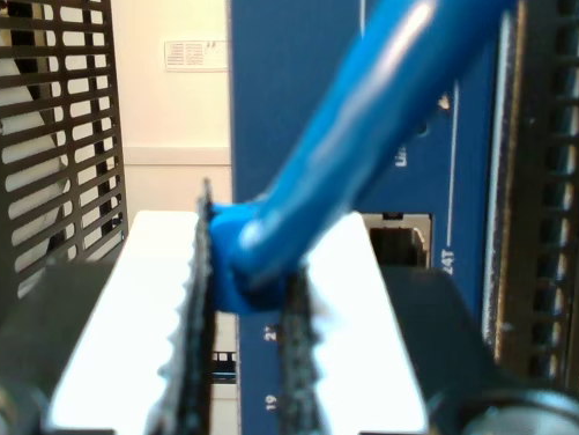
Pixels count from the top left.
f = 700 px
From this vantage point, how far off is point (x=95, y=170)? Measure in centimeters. 49.9 cm.
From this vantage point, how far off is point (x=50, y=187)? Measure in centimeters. 42.1 cm.
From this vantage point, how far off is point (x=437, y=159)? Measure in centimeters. 12.1 cm.
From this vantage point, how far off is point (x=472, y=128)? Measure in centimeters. 12.0 cm.
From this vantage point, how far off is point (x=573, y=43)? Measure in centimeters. 10.5 cm.
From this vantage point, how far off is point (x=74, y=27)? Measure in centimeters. 46.7 cm.
